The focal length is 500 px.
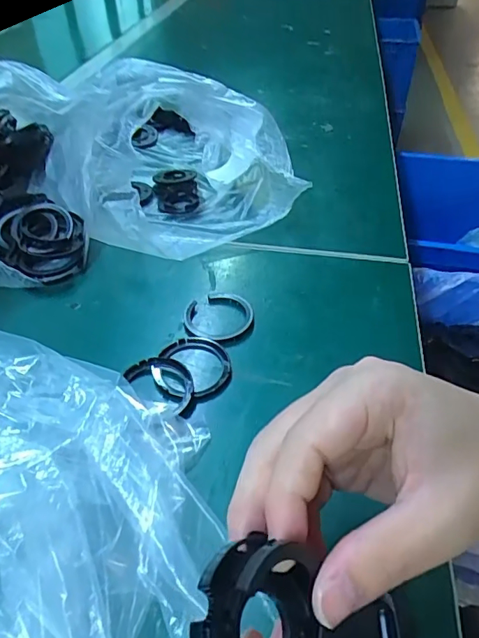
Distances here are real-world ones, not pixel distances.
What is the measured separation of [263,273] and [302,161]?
0.188 m

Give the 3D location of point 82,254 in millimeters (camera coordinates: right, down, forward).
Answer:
(-128, -53, 405)

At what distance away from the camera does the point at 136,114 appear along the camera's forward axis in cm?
43.5

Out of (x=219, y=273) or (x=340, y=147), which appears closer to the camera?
(x=219, y=273)

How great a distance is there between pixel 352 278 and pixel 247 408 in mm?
157

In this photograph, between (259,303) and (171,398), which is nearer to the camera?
(171,398)

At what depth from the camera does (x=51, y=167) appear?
1.552 ft

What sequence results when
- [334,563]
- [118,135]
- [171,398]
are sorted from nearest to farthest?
1. [334,563]
2. [171,398]
3. [118,135]

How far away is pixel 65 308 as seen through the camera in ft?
1.212

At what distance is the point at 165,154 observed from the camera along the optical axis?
53.3 centimetres

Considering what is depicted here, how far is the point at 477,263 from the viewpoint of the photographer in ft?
3.057

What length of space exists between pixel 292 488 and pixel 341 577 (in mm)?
31

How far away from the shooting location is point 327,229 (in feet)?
1.481

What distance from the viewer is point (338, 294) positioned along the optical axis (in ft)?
1.274

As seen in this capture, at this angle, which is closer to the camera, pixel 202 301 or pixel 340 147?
pixel 202 301

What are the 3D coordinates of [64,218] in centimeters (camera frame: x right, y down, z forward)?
(-14.9, -8.6, 42.3)

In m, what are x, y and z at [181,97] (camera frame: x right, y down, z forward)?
(-0.053, -0.200, 0.449)

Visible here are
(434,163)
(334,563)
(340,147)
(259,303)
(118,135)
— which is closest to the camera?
(334,563)

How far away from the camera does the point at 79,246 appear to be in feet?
1.344

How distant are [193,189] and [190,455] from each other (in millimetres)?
284

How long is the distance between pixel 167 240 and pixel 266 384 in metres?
0.172

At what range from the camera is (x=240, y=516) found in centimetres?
17.3

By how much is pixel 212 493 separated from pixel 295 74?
0.662m
